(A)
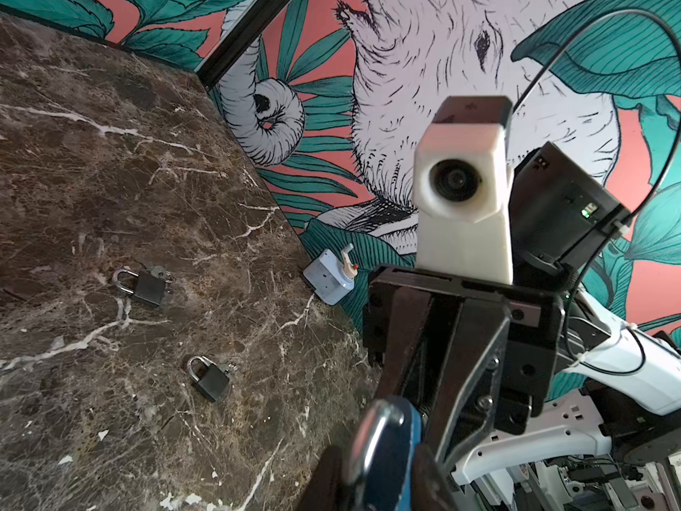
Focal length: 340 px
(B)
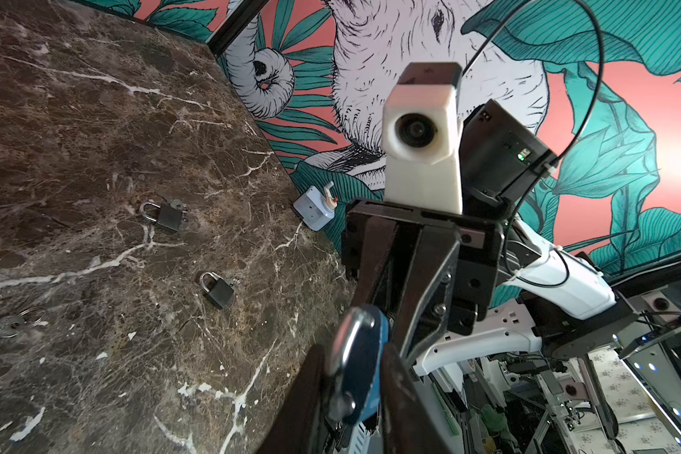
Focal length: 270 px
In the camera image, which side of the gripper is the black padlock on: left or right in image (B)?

left

